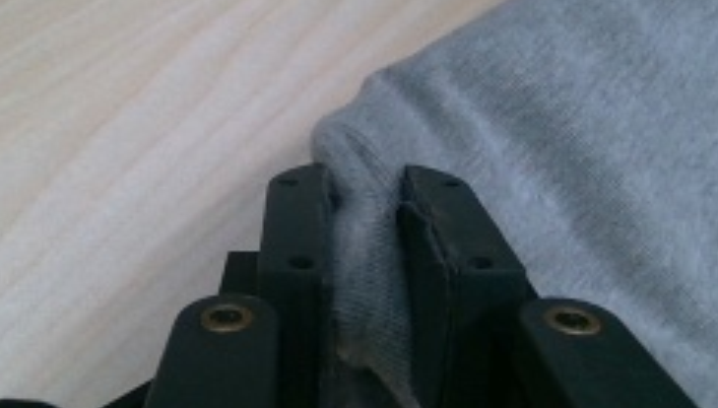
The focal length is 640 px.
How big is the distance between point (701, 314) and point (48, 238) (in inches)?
5.85

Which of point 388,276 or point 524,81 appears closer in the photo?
point 388,276

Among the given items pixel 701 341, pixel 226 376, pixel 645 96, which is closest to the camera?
pixel 226 376

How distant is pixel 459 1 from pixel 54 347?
150mm

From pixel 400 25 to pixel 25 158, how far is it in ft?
0.364

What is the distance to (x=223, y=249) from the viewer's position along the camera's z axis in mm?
151

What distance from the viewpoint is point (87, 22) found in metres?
0.172

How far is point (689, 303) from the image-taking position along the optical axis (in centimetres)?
14.9

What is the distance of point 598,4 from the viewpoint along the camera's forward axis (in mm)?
181

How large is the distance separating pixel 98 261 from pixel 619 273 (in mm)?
120

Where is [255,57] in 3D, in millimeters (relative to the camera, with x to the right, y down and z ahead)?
(-29, -41, 177)

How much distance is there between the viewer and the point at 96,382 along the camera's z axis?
0.435 feet

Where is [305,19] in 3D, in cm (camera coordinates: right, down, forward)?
(-1.6, -5.4, 18.6)

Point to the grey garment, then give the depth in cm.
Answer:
(716,113), 18.3 cm

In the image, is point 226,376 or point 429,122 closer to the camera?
point 226,376

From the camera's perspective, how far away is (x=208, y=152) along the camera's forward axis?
6.35 inches

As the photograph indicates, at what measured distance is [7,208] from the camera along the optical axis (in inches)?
5.71

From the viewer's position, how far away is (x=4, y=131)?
6.03 inches
